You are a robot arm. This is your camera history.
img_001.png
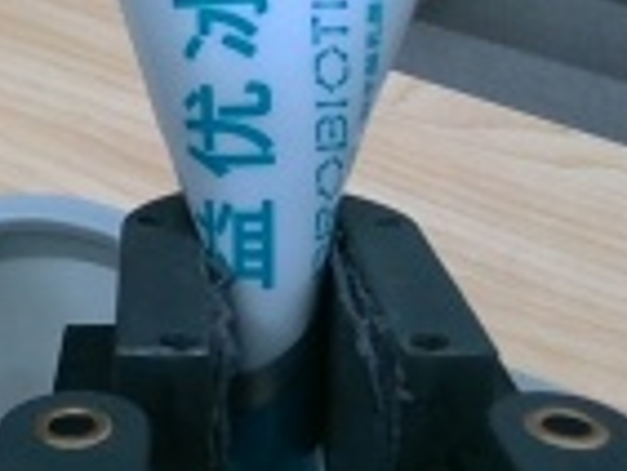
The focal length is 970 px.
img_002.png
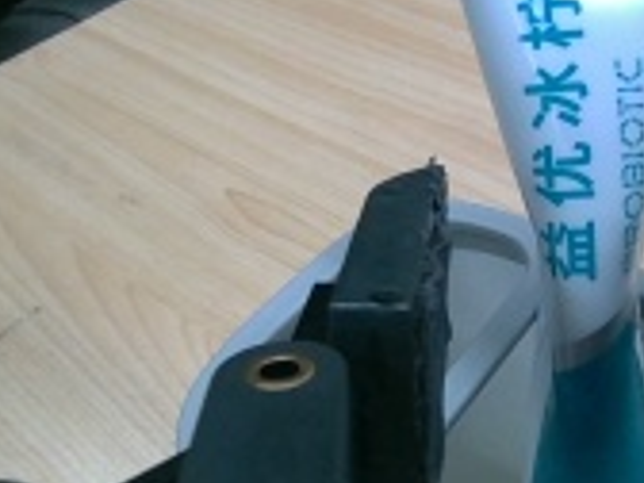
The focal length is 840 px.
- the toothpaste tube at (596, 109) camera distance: 8 cm
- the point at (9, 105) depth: 41 cm
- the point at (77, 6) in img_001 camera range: 39 cm
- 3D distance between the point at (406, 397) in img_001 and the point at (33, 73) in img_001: 31 cm
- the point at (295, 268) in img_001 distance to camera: 9 cm
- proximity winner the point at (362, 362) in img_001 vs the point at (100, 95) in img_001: the point at (362, 362) in img_001
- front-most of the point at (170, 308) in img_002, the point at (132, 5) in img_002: the point at (170, 308) in img_002
